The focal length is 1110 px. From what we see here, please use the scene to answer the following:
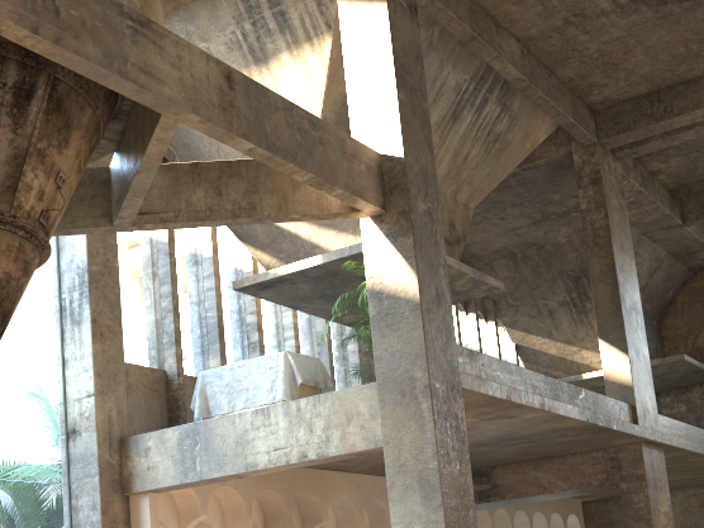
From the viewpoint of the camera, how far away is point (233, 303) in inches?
2241

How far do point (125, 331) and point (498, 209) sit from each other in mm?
44488

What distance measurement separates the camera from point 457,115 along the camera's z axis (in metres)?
16.7

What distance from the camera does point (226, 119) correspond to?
379 inches

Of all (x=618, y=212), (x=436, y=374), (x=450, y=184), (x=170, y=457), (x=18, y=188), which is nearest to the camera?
(x=18, y=188)

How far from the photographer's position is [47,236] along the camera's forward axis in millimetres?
9441

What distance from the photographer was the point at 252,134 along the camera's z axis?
32.6 ft

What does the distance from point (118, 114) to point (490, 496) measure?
409 inches

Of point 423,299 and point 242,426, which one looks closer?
point 423,299

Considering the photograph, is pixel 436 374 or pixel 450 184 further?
pixel 450 184

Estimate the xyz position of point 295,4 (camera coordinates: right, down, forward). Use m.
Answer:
(-0.69, -3.12, 14.02)

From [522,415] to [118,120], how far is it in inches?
246

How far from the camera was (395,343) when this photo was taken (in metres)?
11.4

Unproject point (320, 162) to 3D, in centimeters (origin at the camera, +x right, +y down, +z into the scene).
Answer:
(-30, -95, 1085)

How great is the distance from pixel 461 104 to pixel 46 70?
28.6 ft

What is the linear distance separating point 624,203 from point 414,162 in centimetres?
833

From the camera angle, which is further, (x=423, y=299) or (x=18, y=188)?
(x=423, y=299)

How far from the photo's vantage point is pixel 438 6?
14227 millimetres

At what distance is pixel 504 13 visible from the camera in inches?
615

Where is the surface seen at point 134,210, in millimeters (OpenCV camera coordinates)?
(-2140, -515, 11049)

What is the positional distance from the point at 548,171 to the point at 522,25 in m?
4.20

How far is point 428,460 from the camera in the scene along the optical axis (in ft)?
35.8

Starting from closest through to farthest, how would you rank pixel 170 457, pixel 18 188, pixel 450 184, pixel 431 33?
pixel 18 188
pixel 170 457
pixel 431 33
pixel 450 184
